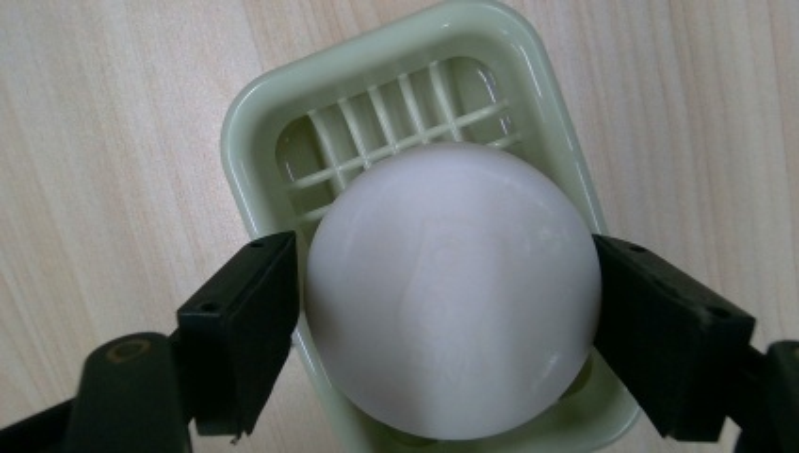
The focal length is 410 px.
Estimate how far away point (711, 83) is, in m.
0.128
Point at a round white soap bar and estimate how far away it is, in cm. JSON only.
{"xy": [453, 278], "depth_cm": 7.1}
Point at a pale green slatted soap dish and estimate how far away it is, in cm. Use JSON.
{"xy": [441, 78], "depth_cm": 11.8}
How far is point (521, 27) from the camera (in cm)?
9.5
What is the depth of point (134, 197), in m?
0.136
